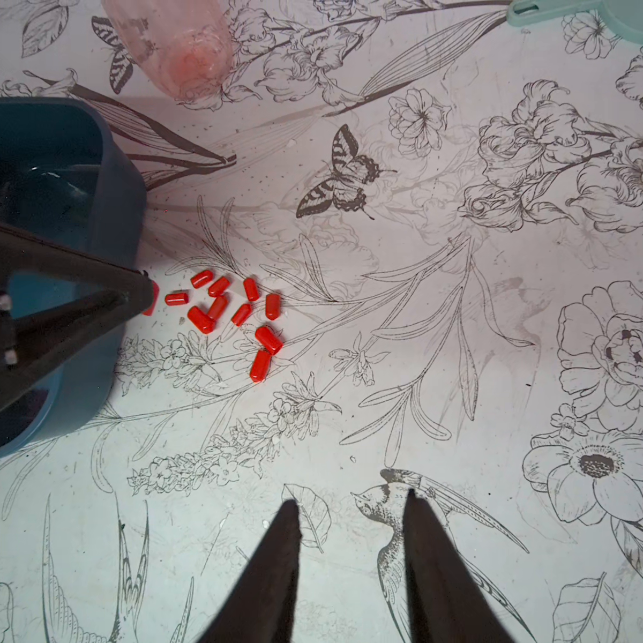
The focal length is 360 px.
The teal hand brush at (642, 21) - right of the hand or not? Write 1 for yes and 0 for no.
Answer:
1
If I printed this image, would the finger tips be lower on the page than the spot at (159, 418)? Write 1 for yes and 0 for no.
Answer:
1.
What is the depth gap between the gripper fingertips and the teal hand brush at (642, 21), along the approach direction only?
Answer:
0.325 m ahead.
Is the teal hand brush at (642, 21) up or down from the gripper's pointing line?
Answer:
You'd move up.
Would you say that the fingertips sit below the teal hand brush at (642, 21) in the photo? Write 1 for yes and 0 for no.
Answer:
1.
